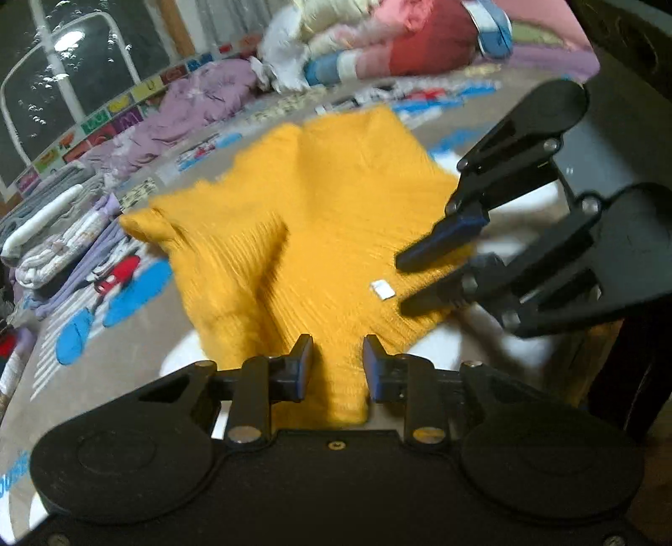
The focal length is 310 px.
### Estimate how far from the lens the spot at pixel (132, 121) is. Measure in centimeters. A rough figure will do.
about 135 centimeters

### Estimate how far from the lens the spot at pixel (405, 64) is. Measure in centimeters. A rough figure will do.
about 67 centimeters

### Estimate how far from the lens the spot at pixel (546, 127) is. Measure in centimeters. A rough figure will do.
about 12 centimeters

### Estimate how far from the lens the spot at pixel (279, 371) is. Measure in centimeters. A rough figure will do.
about 11 centimeters

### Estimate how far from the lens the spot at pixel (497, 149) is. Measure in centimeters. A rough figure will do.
about 14 centimeters

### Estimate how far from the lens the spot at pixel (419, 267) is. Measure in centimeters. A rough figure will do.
about 18 centimeters

